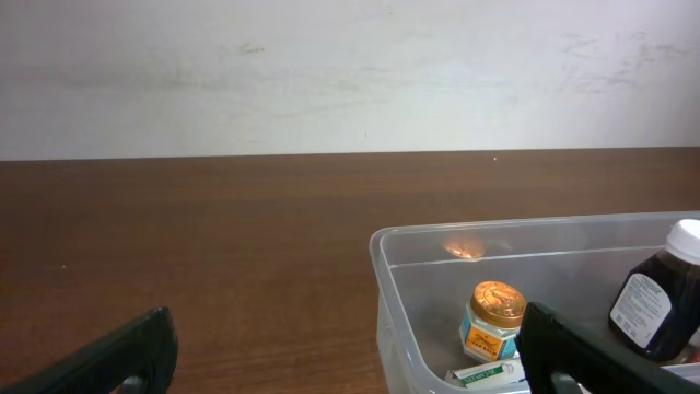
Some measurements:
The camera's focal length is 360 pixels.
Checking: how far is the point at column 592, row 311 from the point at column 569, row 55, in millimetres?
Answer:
It comes to 479 mm.
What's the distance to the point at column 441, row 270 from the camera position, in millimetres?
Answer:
Depth: 282 mm.
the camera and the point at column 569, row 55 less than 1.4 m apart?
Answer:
Yes.
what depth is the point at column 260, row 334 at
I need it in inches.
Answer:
I'd say 11.5 in.
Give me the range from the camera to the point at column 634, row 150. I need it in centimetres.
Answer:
Depth: 71.5 cm.
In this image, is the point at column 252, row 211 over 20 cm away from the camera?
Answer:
Yes.
